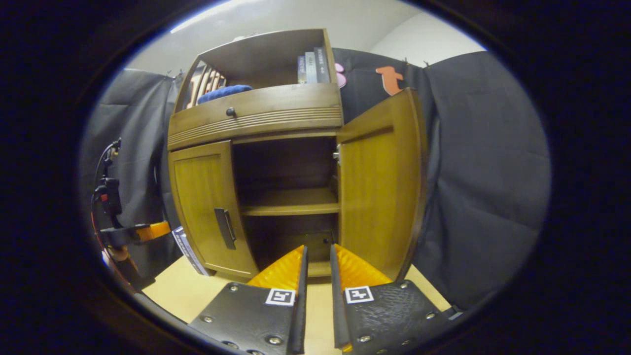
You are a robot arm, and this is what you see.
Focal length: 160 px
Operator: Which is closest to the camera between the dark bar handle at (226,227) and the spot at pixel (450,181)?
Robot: the dark bar handle at (226,227)
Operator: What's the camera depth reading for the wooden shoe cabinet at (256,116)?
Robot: 313 millimetres
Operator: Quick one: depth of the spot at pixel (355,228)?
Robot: 262 millimetres
